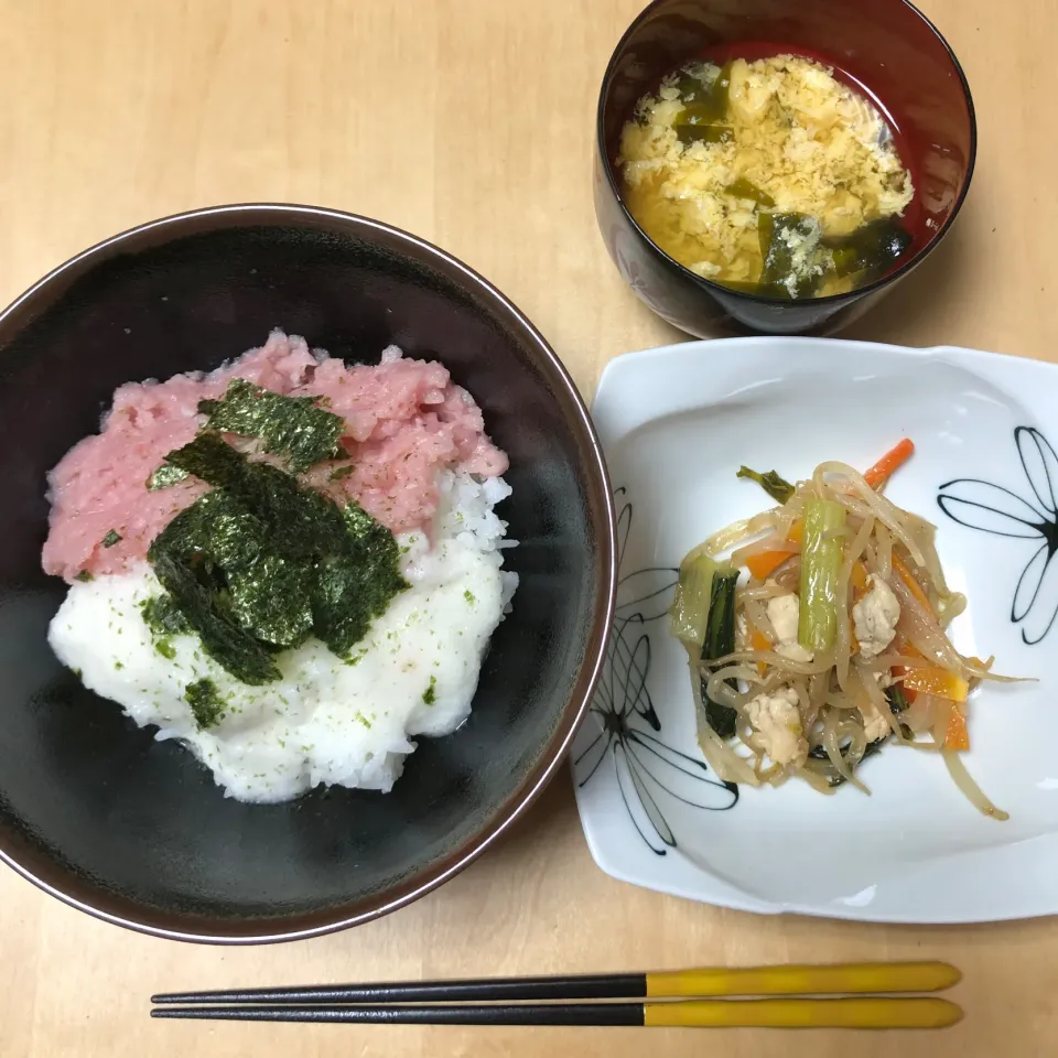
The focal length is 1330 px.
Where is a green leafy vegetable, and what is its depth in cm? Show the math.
Location: (721, 645)
Edge pixels: (721, 737), (725, 565)
Apparent size = √((725 − 721)² + (737 − 565)²) = 172 px
True size ≈ 5.1 cm
Distance from the camera = focal length × true size / apparent size = 1330 × 5.1 / 172 = 39.4 cm
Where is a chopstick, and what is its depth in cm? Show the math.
Location: (608, 984)
Edge pixels: (151, 1001), (956, 973)
Apparent size = √((956 − 151)² + (1001 − 973)²) = 805 px
True size ≈ 22.0 cm
Distance from the camera = focal length × true size / apparent size = 1330 × 22.0 / 805 = 36.3 cm
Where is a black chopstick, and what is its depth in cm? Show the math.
Location: (608, 1013)
Edge pixels: (151, 1013), (961, 1013)
Apparent size = 961 − 151 = 810 px
True size ≈ 22.0 cm
Distance from the camera = focal length × true size / apparent size = 1330 × 22.0 / 810 = 36.1 cm
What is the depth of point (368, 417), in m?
0.35
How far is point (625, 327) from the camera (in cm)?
40.0
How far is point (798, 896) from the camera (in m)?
0.36
